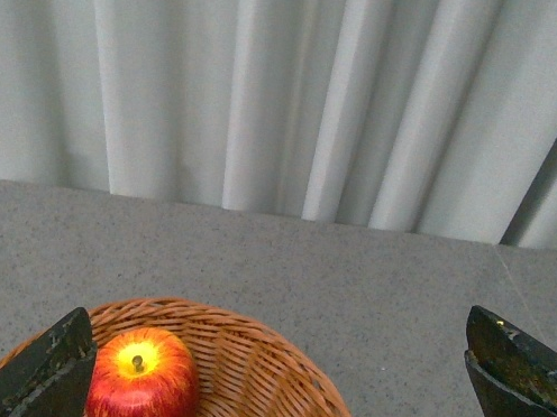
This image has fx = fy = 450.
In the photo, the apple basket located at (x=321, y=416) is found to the right of the gripper.
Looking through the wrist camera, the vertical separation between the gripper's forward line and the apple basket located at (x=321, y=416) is 6.6in down.
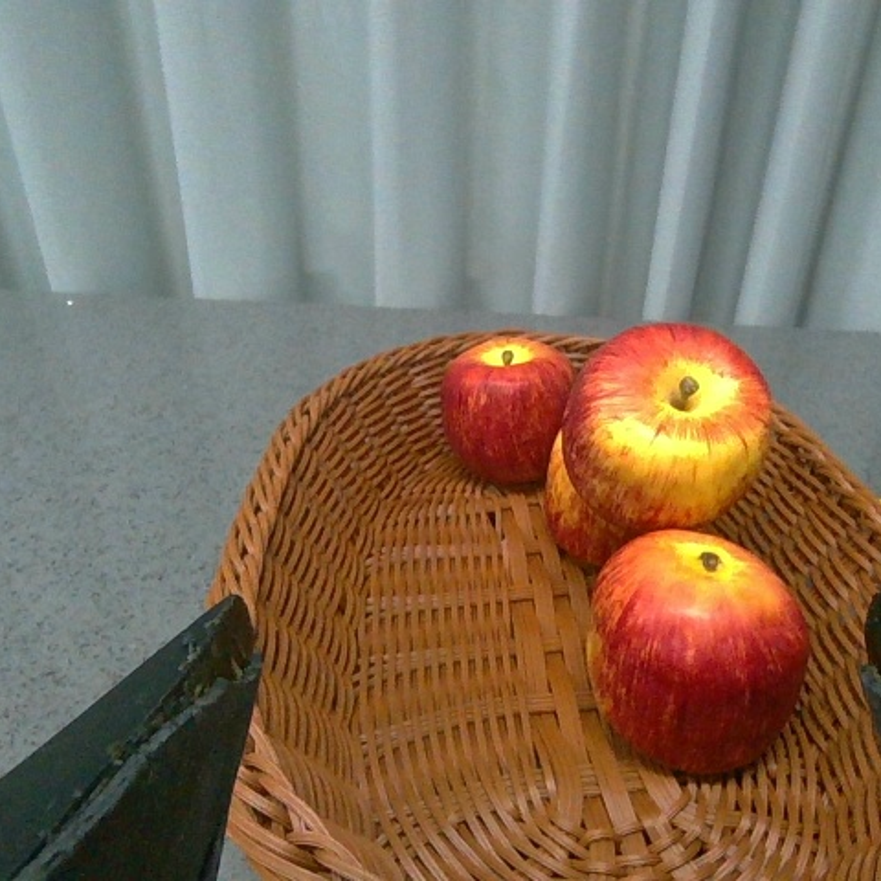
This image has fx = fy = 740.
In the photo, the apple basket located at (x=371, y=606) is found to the left of the gripper.
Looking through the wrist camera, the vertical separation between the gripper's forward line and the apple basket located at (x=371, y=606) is 5.3in down.
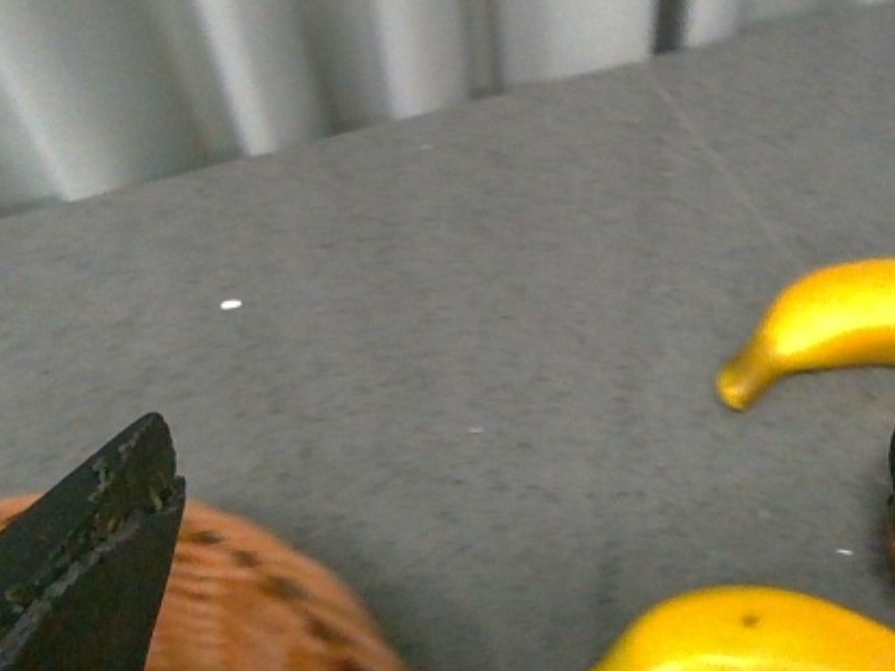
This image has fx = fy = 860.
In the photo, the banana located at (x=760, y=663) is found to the right of the gripper.
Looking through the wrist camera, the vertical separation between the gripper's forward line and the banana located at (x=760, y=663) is 5.8in down.
